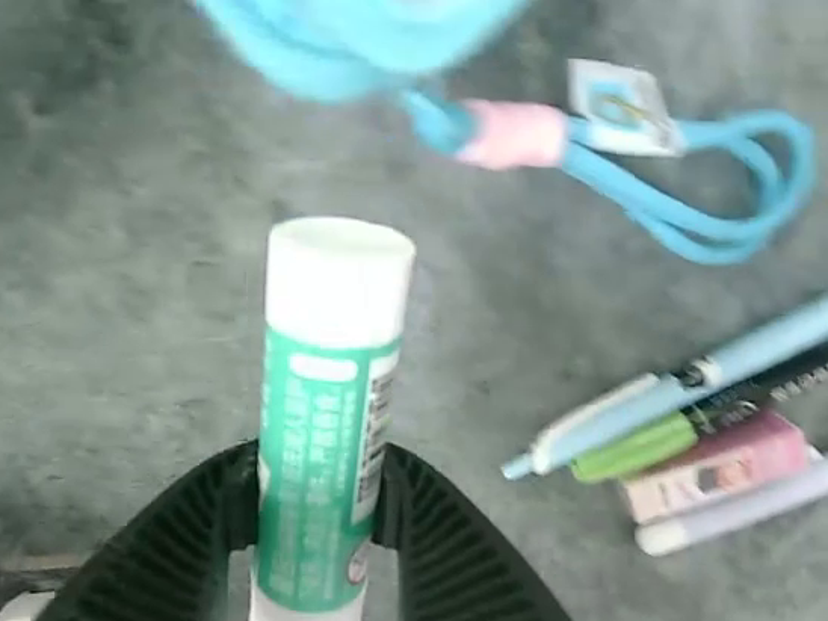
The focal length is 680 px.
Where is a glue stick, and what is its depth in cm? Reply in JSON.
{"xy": [339, 272], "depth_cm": 9.8}
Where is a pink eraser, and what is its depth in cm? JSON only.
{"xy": [762, 451], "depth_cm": 22.7}
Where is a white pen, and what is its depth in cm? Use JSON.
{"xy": [674, 534], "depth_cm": 24.1}
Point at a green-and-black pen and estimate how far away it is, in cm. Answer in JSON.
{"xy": [671, 435], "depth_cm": 22.8}
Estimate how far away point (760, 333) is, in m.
0.223
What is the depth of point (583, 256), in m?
0.214
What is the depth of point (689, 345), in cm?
22.6
